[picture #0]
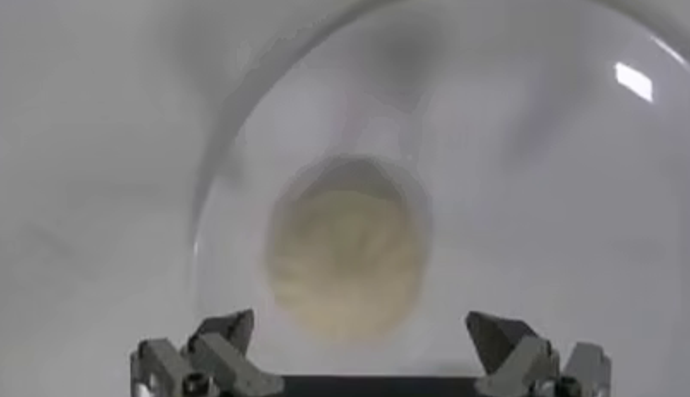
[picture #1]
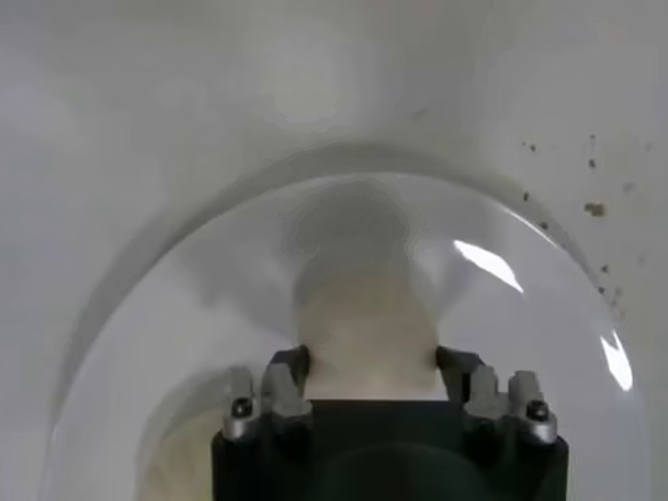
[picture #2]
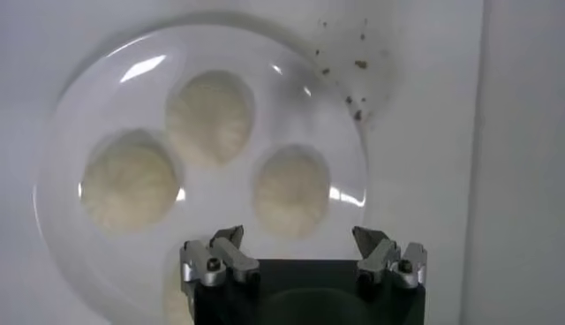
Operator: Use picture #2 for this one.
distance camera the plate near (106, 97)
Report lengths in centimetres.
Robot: 27.0cm
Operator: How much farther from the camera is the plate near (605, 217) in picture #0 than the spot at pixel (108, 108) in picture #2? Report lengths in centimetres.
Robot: 5.1cm
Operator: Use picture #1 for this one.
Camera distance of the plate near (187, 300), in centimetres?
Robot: 22.4cm
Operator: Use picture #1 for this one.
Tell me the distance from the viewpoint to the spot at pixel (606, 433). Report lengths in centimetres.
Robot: 26.8cm
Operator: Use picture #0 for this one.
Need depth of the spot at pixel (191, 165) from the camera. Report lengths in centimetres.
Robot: 30.8cm
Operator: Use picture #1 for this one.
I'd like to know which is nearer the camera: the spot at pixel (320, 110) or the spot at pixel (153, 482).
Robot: The spot at pixel (153, 482)
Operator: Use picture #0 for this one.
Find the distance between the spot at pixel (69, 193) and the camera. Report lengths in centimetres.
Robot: 30.3cm
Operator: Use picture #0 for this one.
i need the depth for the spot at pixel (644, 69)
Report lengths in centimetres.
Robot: 30.5cm
